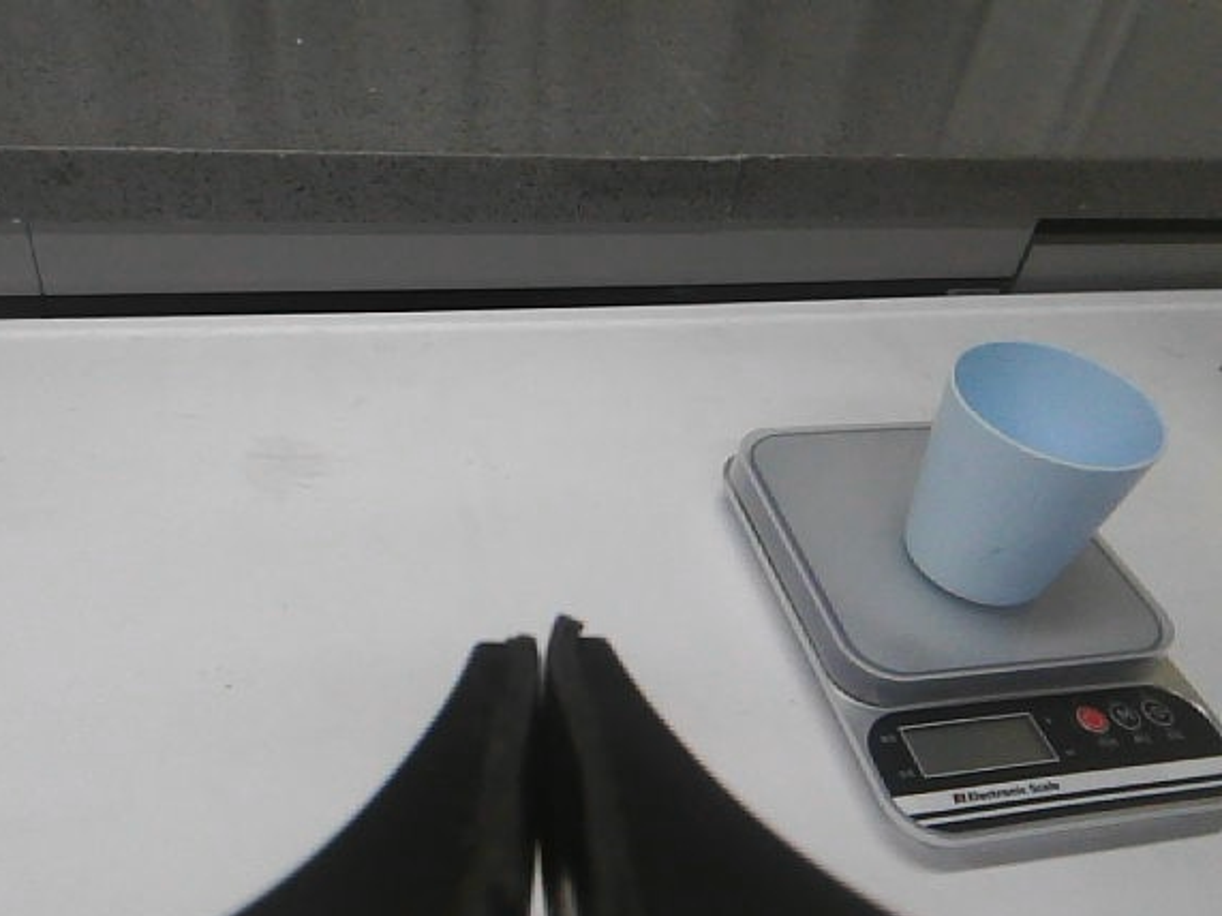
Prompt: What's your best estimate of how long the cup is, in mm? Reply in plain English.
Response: Around 100 mm long.

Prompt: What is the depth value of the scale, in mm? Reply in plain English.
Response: Approximately 391 mm.

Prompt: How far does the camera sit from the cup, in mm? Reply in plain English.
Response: It's 399 mm away.

